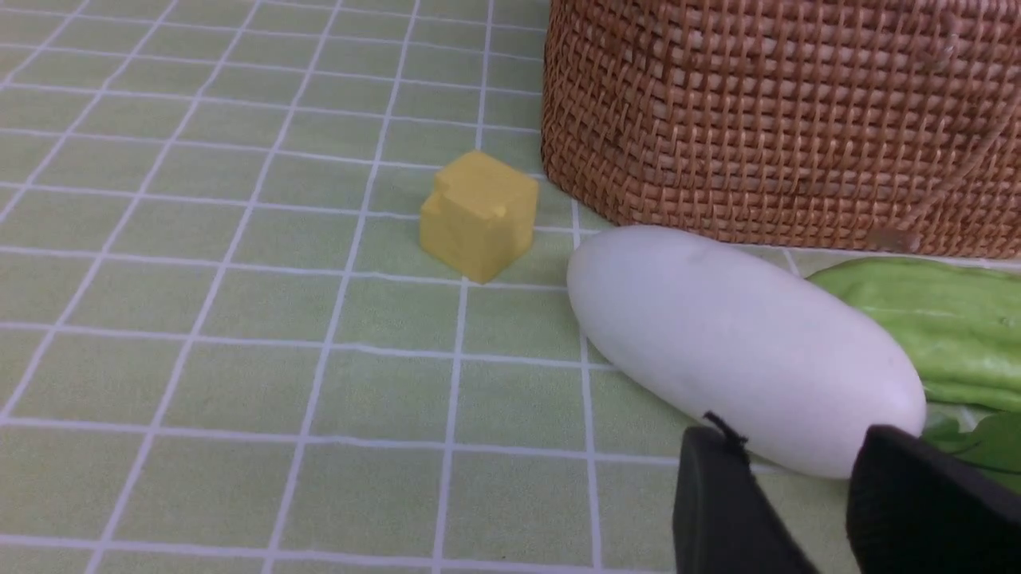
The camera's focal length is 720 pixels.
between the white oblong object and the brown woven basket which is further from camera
The brown woven basket
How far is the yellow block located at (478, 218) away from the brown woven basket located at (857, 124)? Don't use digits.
Fifteen centimetres
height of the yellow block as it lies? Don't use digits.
Four centimetres
